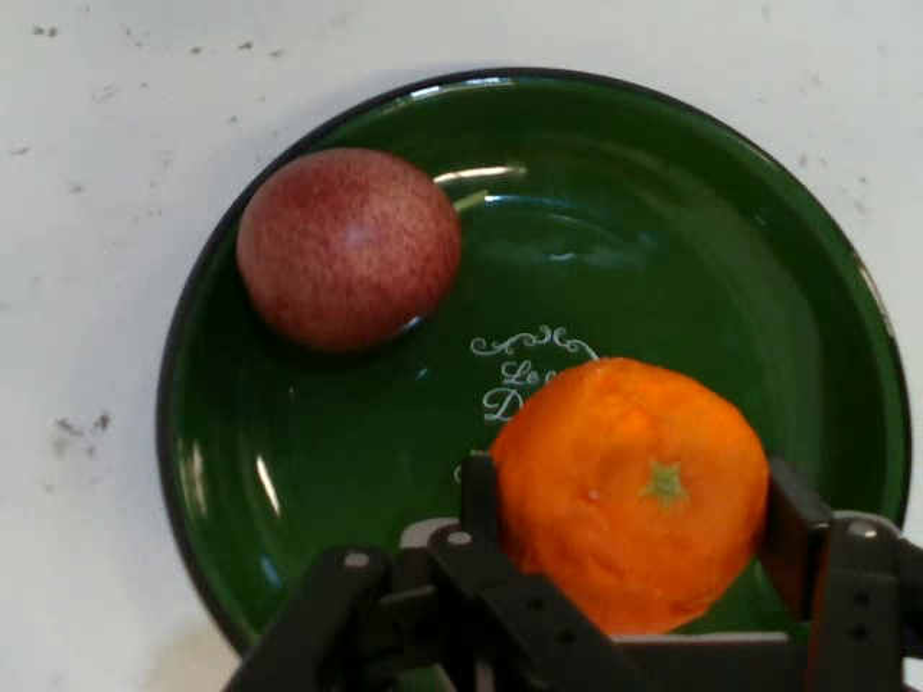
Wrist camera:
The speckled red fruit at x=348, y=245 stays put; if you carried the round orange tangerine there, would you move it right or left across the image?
left
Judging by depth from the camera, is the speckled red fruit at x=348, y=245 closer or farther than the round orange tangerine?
farther
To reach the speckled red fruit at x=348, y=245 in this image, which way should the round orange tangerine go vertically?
up
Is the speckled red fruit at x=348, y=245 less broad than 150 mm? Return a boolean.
true
